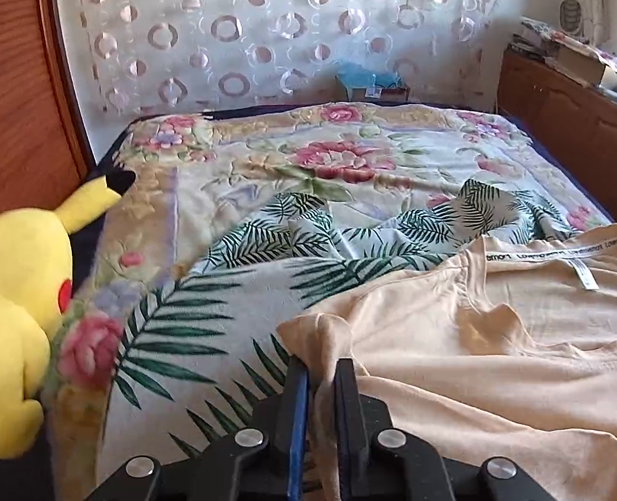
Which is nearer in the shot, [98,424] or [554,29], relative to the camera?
[98,424]

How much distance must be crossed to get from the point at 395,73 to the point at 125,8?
146.2cm

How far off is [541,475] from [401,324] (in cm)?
10.6

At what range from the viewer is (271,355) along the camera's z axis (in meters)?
0.182

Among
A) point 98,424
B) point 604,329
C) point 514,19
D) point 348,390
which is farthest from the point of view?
point 514,19

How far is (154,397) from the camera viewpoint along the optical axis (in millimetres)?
162

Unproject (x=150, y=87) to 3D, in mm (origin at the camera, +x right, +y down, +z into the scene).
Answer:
(-832, -877, 1612)

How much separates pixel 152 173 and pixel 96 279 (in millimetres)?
413

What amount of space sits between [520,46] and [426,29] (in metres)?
0.586

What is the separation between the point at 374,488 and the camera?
6.1 cm

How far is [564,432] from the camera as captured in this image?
12.5 cm

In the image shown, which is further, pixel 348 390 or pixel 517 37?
pixel 517 37

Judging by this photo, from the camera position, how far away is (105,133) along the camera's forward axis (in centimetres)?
171.4

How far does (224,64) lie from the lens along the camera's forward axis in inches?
63.55

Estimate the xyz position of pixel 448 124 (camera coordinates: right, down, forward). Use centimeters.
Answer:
(48.4, -45.1, 112.4)

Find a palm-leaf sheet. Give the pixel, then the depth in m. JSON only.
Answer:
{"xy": [238, 300], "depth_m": 0.210}

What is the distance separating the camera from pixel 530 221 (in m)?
0.577

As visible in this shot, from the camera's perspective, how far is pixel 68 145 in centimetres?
81.7
